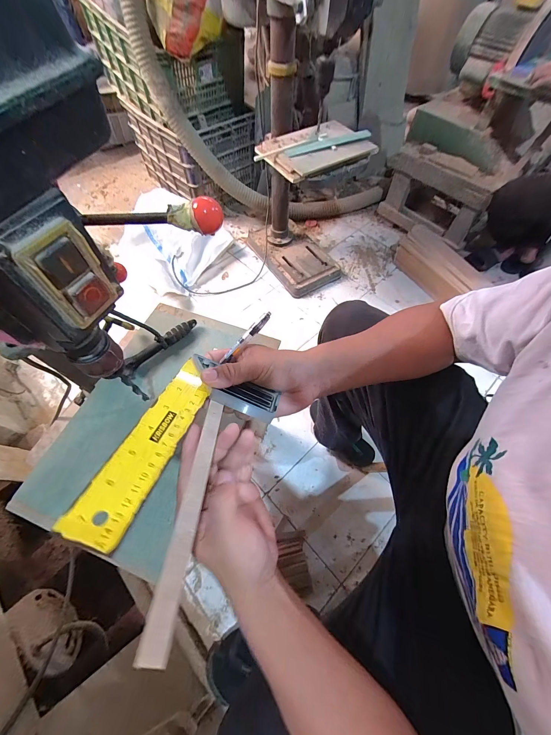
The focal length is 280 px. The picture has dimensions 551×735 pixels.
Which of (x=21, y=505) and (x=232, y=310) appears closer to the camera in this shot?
(x=21, y=505)

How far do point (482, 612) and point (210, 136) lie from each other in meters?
1.662

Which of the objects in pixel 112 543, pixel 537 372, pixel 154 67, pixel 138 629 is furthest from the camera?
pixel 154 67

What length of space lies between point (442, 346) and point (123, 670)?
2.361 ft

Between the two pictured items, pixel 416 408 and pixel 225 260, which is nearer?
pixel 416 408

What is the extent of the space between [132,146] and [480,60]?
6.282 feet

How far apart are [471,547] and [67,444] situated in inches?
19.71

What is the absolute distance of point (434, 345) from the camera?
364 mm

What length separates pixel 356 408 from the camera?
492mm

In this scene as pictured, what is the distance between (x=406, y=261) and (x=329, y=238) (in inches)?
15.51

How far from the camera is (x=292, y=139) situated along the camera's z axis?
85.8cm

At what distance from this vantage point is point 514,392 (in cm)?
28.6

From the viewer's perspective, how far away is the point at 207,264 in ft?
4.317

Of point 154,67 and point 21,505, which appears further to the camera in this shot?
point 154,67

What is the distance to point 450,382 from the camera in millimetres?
418

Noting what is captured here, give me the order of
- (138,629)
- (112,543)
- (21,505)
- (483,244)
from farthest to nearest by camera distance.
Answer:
1. (483,244)
2. (138,629)
3. (21,505)
4. (112,543)

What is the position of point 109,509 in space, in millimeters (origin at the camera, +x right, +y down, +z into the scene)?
(-109, 93, 184)

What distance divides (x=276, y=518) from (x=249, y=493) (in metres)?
0.590

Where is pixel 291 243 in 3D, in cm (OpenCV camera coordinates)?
(7.5, -57.0, 129.3)

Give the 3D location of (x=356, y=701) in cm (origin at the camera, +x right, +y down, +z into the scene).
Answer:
(6.6, 27.4, 22.9)

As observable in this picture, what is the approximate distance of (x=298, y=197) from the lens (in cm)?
148.3

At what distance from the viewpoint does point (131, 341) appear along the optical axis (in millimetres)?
484

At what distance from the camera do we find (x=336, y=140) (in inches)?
32.70
